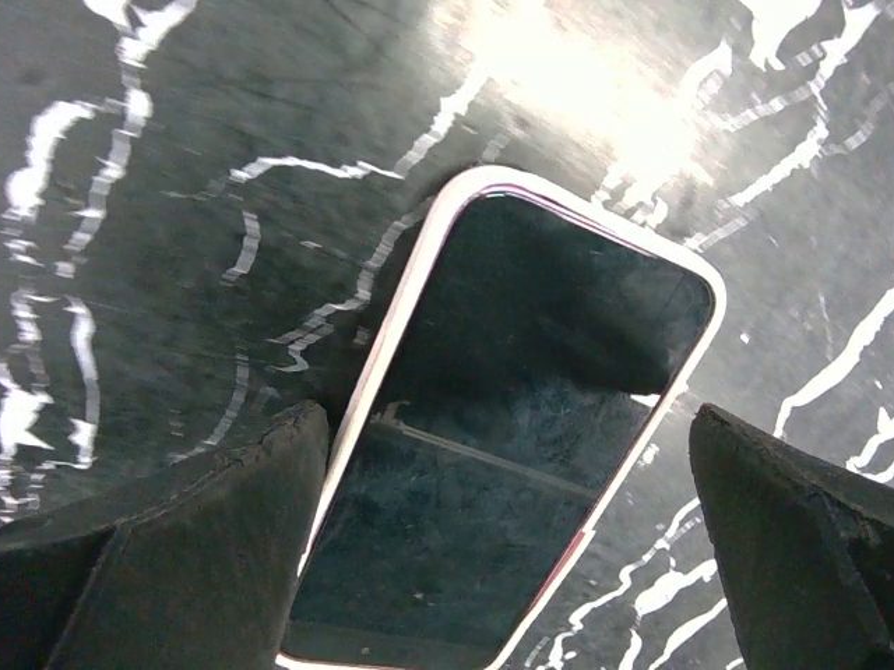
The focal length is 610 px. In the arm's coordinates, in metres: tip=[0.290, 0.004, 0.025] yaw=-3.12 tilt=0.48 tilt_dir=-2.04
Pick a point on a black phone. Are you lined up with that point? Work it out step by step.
Black phone: at (555, 317)
Spot straight below the gripper: (504, 404)
Offset right in the picture ~ 0.012 m
Offset up in the picture ~ 0.023 m
Picture right, in the arm's axes = (cos(yaw), sin(yaw)) = (cos(-3.12), sin(-3.12)) = (-1.000, -0.022)
Picture up, in the arm's axes = (-sin(yaw), cos(yaw)) = (0.022, -1.000)
Move = offset right * picture right + offset up * picture up = 0.012 * (-1.000, -0.022) + 0.023 * (0.022, -1.000) = (-0.011, -0.023) m
Goal = tip + move = (0.290, 0.004) + (-0.011, -0.023) = (0.279, -0.019) m
Length of the move = sqrt((-0.011)**2 + (-0.023)**2) = 0.025 m
Lined up (within 0.02 m)? 0.025 >= 0.02, so no
